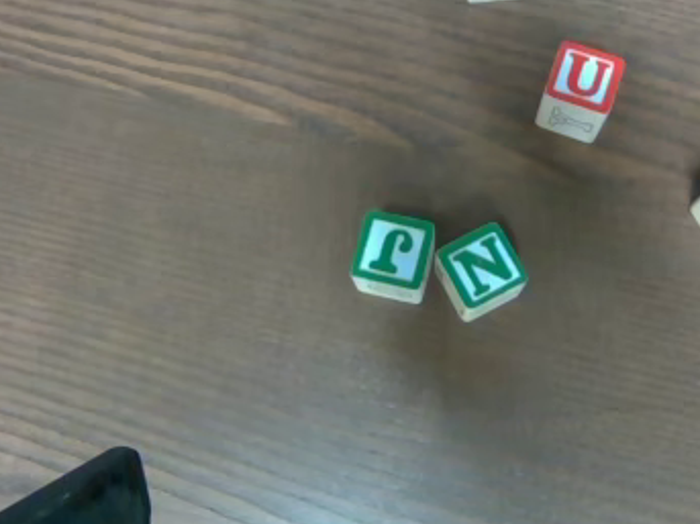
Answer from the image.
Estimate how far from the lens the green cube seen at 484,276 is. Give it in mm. Around 272 mm
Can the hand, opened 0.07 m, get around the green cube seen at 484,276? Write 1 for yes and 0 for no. 1
